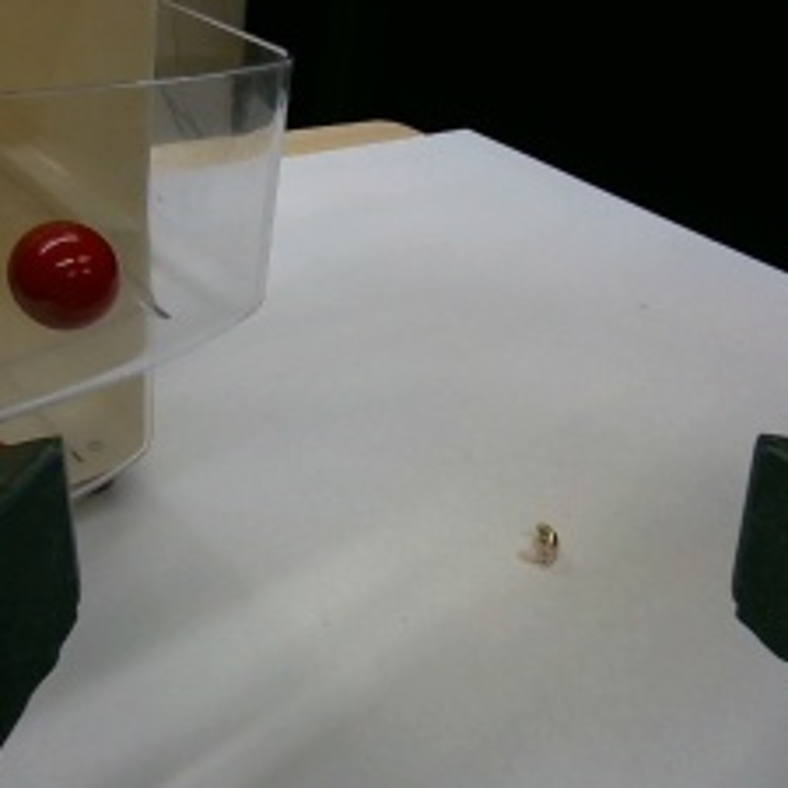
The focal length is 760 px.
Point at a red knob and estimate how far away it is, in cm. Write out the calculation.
Location: (64, 274)
Endpoints: (8, 274), (117, 274)
Apparent size = 117 - 8 = 109 px
True size: about 1.6 cm
Distance from the camera = focal length * true size / apparent size = 760 * 1.6 / 109 = 11.2 cm
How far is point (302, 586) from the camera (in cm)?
25.4
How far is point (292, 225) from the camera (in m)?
0.488
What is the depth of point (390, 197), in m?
0.554
